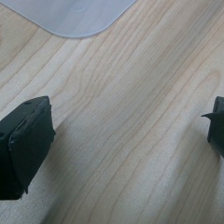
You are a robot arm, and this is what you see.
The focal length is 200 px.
Along the camera's viewing axis, point (74, 166) is 9.7 cm out.
The camera is separated from the box located at (72, 16) by 13.8 cm.
The camera sees point (161, 45) at a depth of 12.7 cm.
From the viewpoint of this photo, point (158, 104) is 11.0 cm away.
A string stretched from point (161, 45) to the box located at (72, 16) would measure 6.3 cm.
The range from the camera to point (99, 96) is 11.2 cm.
